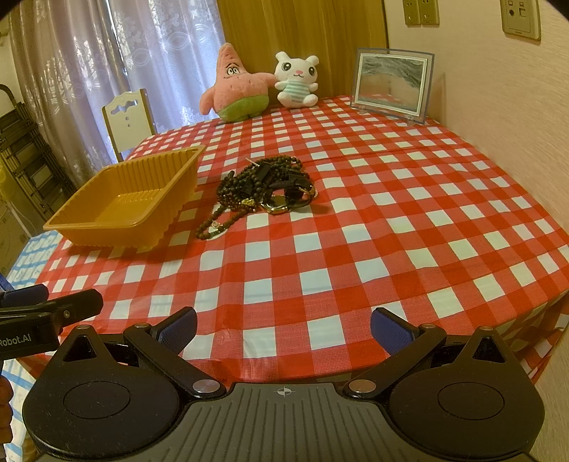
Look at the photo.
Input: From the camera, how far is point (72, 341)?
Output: 2.5 in.
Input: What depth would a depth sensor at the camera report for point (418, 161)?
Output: 15.1 in.
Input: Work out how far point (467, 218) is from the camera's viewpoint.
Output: 10.6 in.
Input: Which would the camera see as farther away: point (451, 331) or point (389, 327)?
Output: Point (451, 331).
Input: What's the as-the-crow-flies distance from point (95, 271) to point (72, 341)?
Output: 12.7 in.
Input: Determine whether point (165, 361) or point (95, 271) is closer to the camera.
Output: Point (165, 361).
